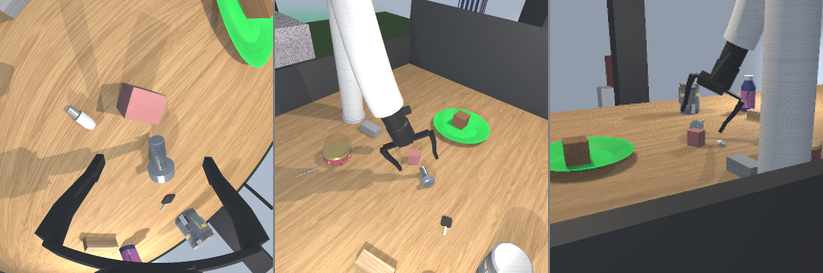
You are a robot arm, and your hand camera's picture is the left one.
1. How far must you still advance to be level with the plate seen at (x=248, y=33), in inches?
It's 5in.
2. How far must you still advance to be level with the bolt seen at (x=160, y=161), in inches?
It's 1in.
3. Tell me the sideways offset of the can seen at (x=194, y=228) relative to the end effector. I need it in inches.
Approximately 4in to the right.
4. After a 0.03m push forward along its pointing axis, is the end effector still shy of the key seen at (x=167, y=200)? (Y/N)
Y
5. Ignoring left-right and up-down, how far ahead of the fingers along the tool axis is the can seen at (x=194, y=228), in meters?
0.04m along the approach axis.
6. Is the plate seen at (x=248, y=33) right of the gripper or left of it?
Right.
